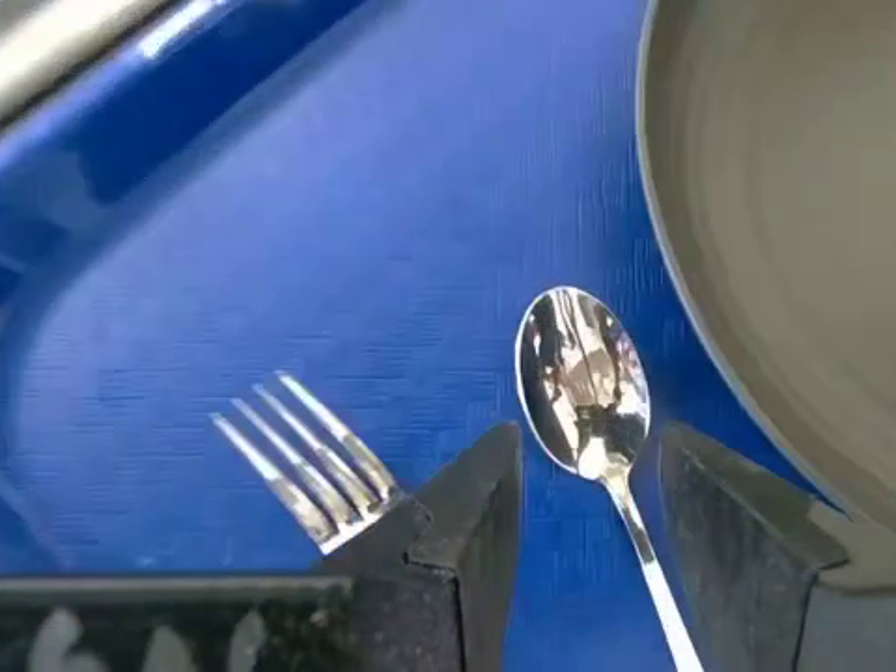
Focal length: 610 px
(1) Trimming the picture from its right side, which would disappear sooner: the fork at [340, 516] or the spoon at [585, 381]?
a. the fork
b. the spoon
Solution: b
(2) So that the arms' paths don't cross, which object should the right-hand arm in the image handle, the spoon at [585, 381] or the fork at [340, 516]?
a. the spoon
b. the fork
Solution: a
